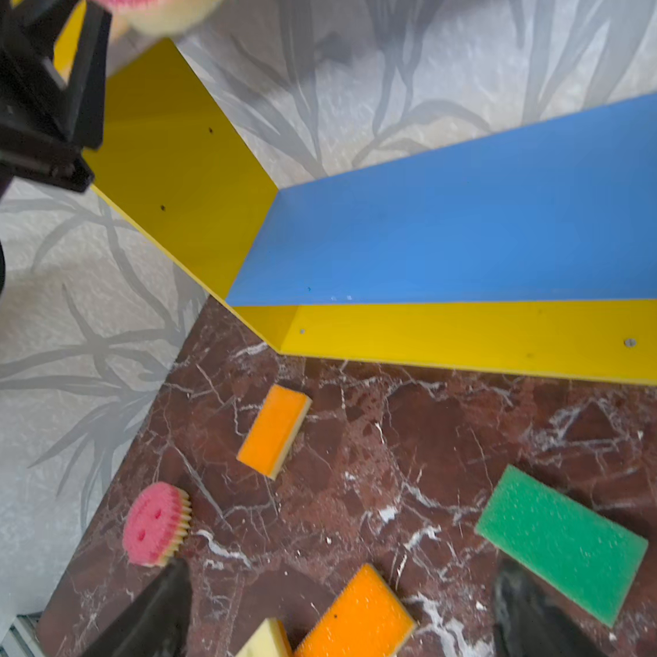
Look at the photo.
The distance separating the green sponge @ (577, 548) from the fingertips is 32 centimeters.
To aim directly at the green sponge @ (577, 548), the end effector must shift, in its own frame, down.
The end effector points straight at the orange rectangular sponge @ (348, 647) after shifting 1 centimeter right and 32 centimeters down.
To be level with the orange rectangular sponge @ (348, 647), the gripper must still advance 16 centimeters.
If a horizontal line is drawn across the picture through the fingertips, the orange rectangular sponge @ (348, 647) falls below it.
